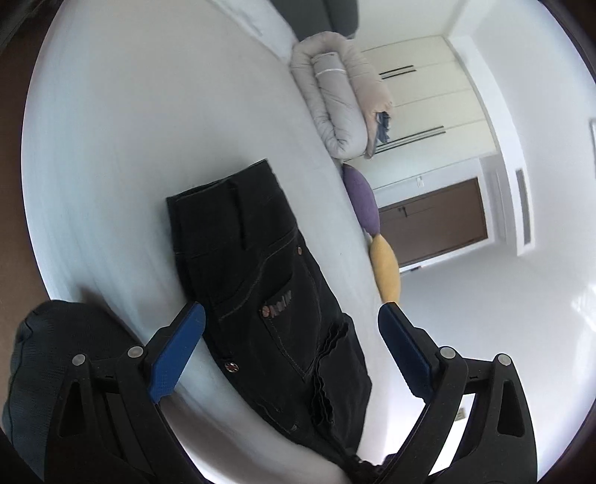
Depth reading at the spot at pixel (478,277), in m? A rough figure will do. About 2.4 m.
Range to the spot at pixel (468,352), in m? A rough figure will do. It's roughly 1.5 m from the lens.
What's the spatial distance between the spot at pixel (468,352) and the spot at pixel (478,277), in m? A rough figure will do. Just about 1.4 m.
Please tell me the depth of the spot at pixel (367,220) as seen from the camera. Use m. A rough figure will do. About 1.3 m from the camera.
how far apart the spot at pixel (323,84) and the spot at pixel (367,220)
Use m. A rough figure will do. Best guess: 0.8 m.
